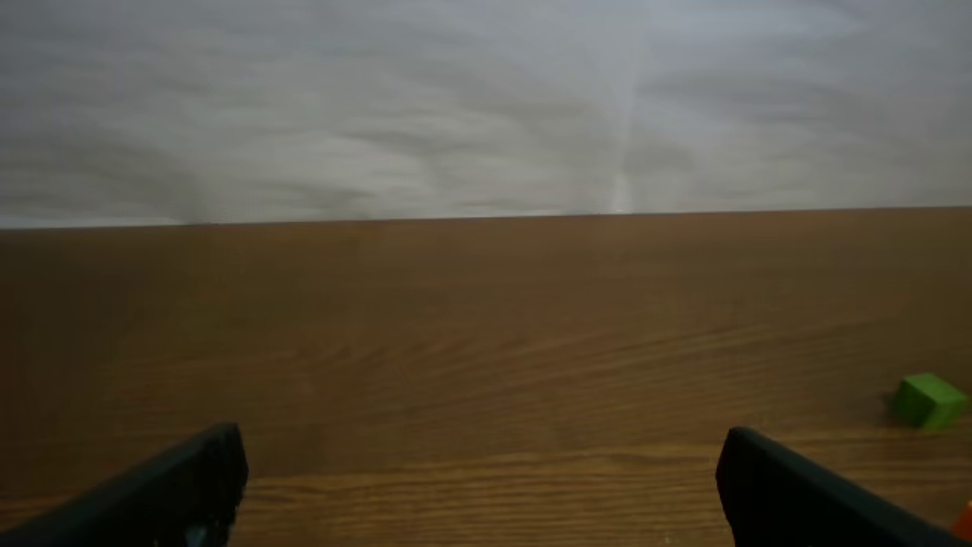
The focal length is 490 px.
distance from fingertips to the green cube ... 15 inches.
